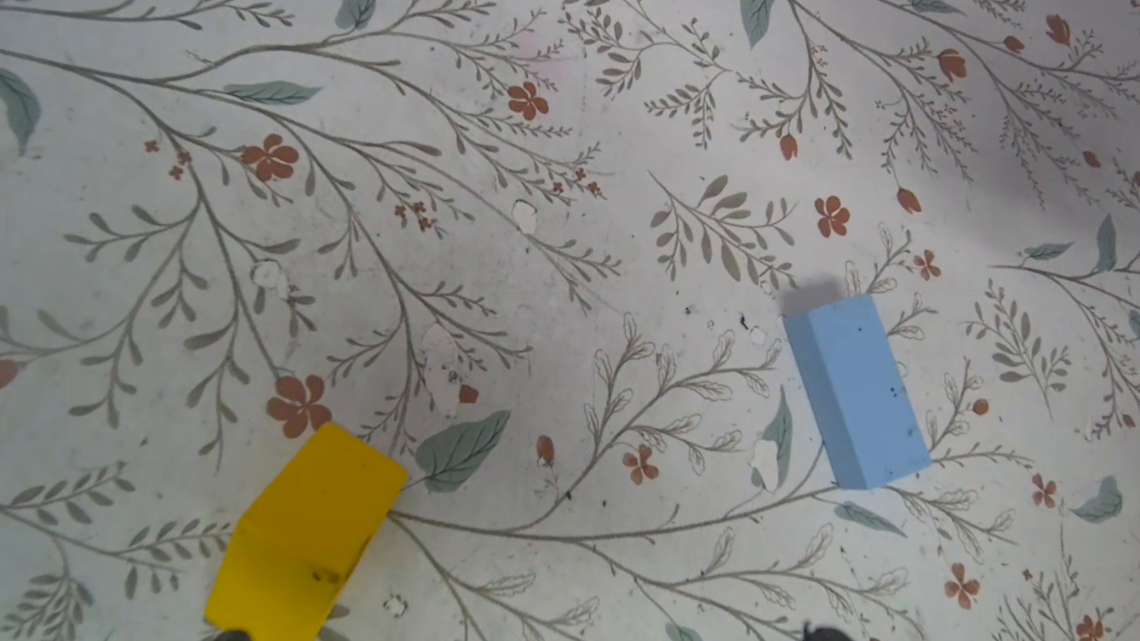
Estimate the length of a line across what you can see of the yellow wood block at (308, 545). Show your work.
Actual span: about 3.0 cm
Opposite edges: (247, 509), (353, 572)
Span in the image = sqrt((353 - 247)^2 + (572 - 509)^2) = 123 px
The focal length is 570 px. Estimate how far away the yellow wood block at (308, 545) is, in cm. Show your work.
Depth = focal length * actual span / span in the image = 570 * 3.0 / 123 = 13.9 cm
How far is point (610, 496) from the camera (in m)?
0.188
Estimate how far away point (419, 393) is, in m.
0.182
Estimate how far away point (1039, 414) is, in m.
0.232
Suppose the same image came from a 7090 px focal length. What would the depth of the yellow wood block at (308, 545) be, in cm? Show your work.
Depth = focal length * actual span / span in the image = 7090 * 3.0 / 123 = 172.9 cm
